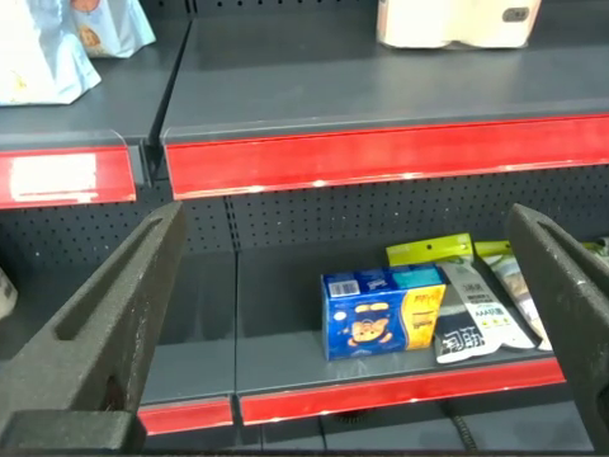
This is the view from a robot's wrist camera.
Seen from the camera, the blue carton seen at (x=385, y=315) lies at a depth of fifty-six centimetres.
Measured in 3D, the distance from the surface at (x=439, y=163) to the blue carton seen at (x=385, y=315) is thirty centimetres.
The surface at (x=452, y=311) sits sixty-four centimetres from the camera.
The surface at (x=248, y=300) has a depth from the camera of seventy-one centimetres.
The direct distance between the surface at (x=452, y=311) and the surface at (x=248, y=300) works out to thirty-four centimetres.
